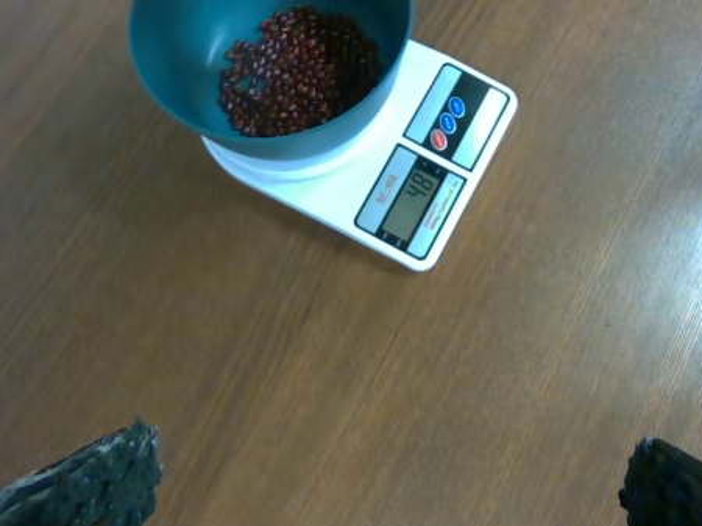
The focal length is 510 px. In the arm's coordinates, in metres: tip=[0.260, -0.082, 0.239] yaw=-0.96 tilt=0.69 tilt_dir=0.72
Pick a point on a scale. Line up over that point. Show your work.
Scale: pixel (387, 188)
Where the gripper would land: (428, 417)
Offset right in the picture ≈ -0.028 m
Offset up in the picture ≈ 0.155 m
Picture right, in the arm's axes = (cos(yaw), sin(yaw)) = (cos(-0.96), sin(-0.96)) = (0.574, -0.819)
Picture up, in the arm's axes = (-sin(yaw), cos(yaw)) = (0.819, 0.574)
Move = offset right × picture right + offset up × picture up = -0.028 × (0.574, -0.819) + 0.155 × (0.819, 0.574) = (0.111, 0.112) m
Target = tip + move = (0.260, -0.082) + (0.111, 0.112) = (0.371, 0.030) m
Distance to move = √(0.111² + 0.112²) = 0.158 m
Already lined up (within 0.02 m)? 0.158 ≥ 0.02, so no
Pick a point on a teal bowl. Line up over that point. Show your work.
Teal bowl: pixel (183, 30)
Where the gripper would land: (428, 417)
Offset right in the picture ≈ -0.160 m
Offset up in the picture ≈ 0.246 m
Picture right, in the arm's axes = (cos(yaw), sin(yaw)) = (cos(-0.96), sin(-0.96)) = (0.574, -0.819)
Picture up, in the arm's axes = (-sin(yaw), cos(yaw)) = (0.819, 0.574)
Move = offset right × picture right + offset up × picture up = -0.160 × (0.574, -0.819) + 0.246 × (0.819, 0.574) = (0.110, 0.272) m
Target = tip + move = (0.260, -0.082) + (0.110, 0.272) = (0.370, 0.190) m
Distance to move = √(0.110² + 0.272²) = 0.293 m
Already lined up (within 0.02 m)? 0.293 ≥ 0.02, so no
